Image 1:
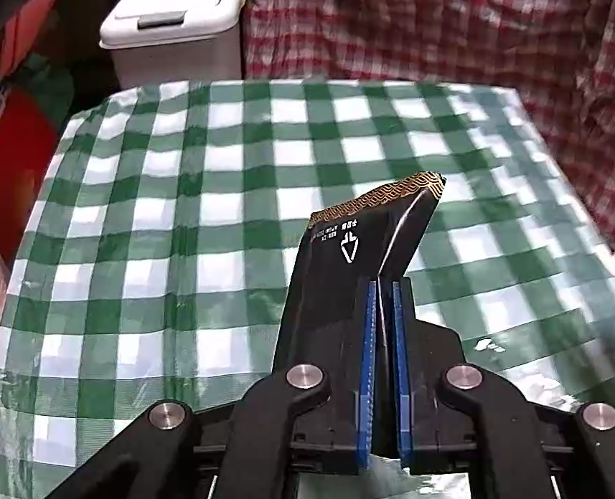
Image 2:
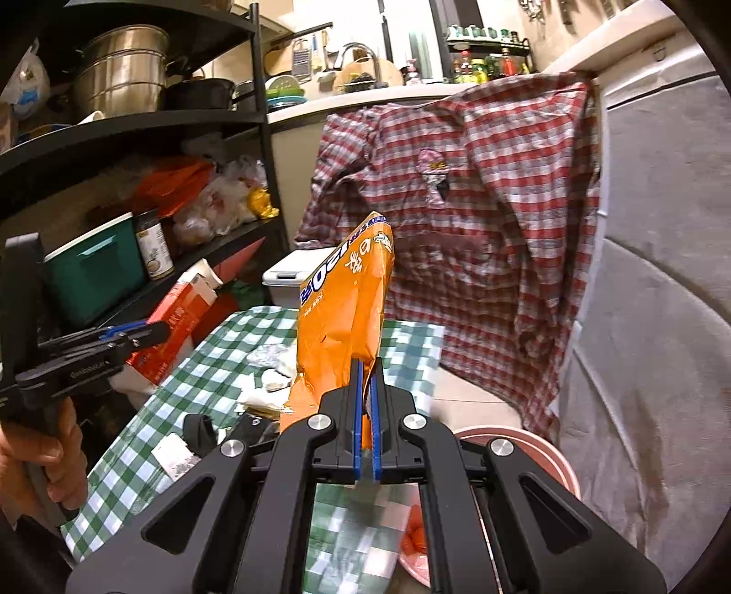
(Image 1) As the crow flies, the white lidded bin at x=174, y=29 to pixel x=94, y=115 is 17.0 centimeters.
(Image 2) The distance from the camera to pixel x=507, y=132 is 40.3 centimeters.
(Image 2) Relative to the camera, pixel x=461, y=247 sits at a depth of 62.6 centimeters.
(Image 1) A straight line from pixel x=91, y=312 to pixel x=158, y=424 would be 23.5 centimeters long.
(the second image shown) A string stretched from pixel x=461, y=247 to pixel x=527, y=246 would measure 19.7 centimeters.
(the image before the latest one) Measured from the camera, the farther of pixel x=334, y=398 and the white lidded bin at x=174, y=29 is the white lidded bin at x=174, y=29.
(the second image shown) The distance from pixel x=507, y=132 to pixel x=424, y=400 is 48.6 centimeters.
